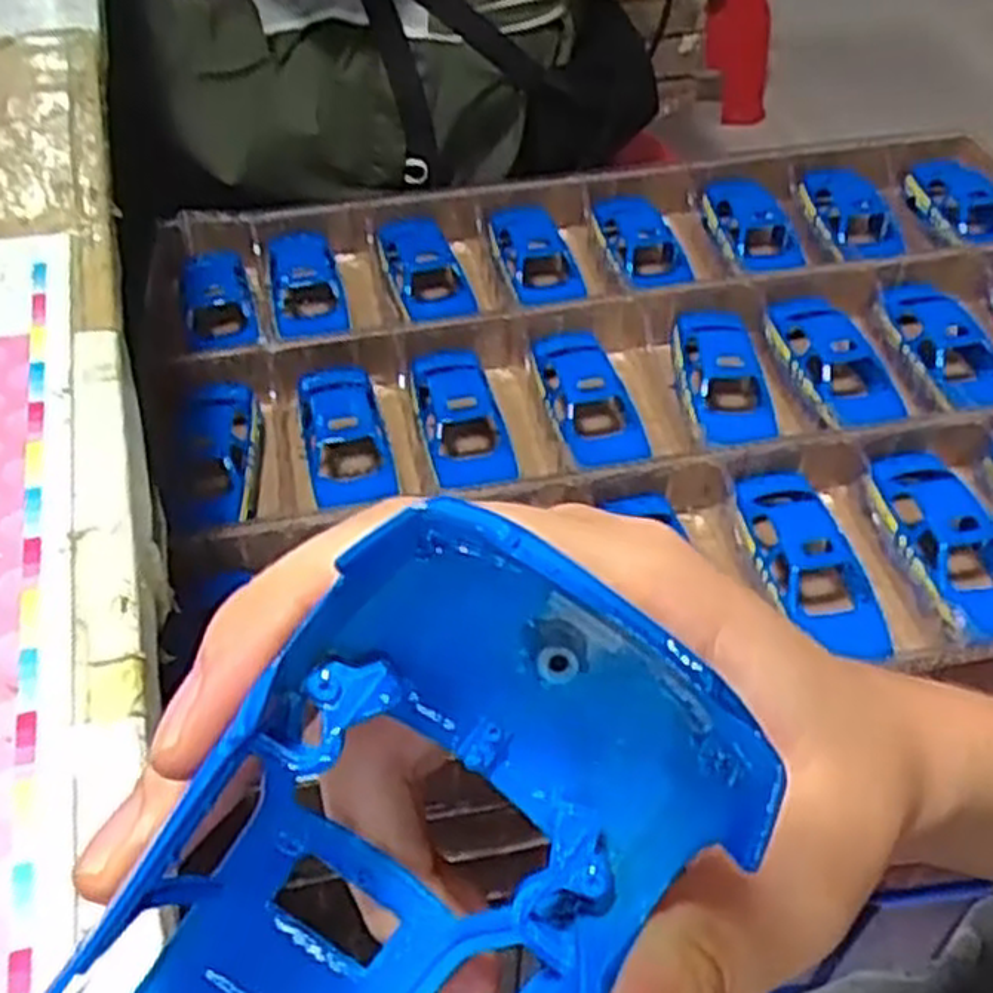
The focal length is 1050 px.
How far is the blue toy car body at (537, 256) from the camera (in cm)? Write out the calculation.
Opposite edges: (509, 207), (558, 303)
Physical span: about 7.7 cm
Apparent span = sqrt((558 - 509)^2 + (303 - 207)^2) = 108 px
Distance from the camera = focal length * physical span / apparent span = 1050 * 7.7 / 108 = 74.9 cm
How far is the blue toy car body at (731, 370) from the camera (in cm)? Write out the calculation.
Opposite edges: (699, 312), (740, 445)
Physical span: about 8.8 cm
Apparent span = sqrt((740 - 699)^2 + (445 - 312)^2) = 139 px
Distance from the camera = focal length * physical span / apparent span = 1050 * 8.8 / 139 = 66.5 cm
